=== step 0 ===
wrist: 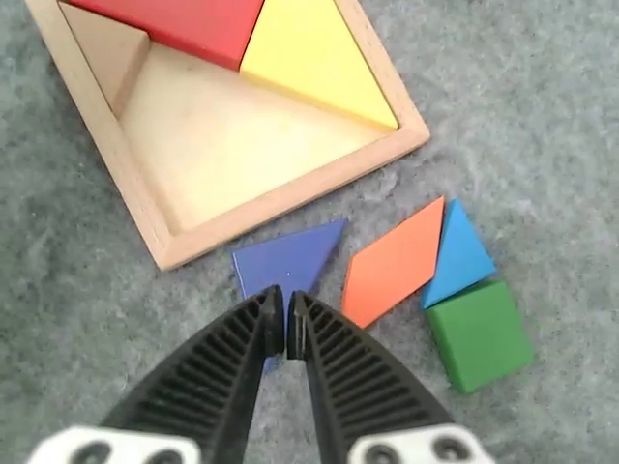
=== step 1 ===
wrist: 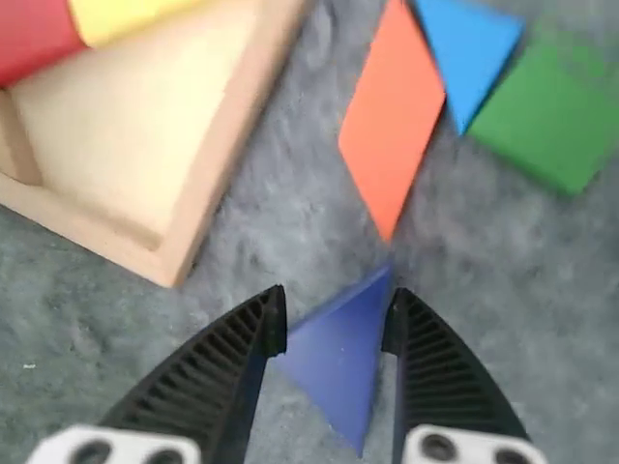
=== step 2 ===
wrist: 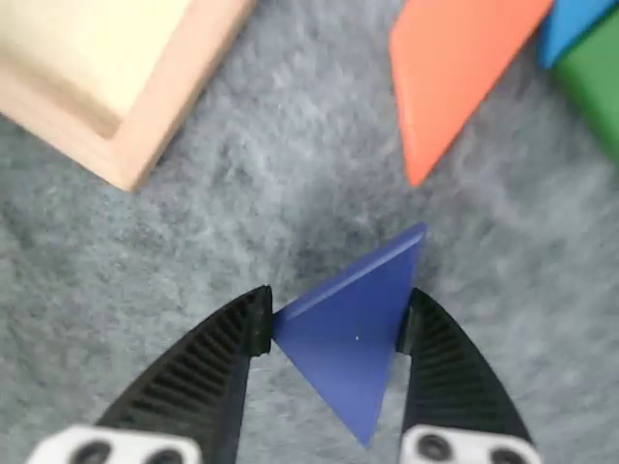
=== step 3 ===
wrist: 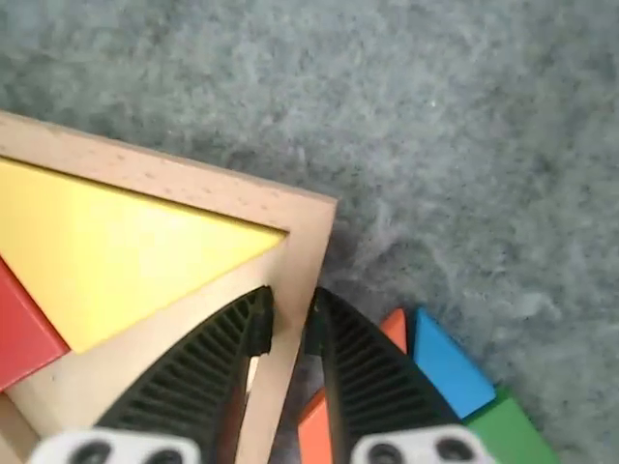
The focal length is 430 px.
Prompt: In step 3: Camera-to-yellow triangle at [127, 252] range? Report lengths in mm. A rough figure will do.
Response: 116

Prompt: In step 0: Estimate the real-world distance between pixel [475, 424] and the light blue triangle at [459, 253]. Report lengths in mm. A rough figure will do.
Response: 71

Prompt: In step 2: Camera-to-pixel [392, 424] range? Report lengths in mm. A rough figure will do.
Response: 150

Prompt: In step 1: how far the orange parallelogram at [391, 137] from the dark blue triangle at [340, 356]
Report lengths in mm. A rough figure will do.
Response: 69

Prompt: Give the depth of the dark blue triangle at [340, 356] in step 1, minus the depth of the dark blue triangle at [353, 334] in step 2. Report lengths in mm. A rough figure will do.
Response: 21

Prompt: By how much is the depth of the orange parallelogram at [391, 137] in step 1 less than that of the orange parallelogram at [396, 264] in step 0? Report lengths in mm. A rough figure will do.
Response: 48

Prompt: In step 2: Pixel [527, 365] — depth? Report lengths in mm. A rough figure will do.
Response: 138

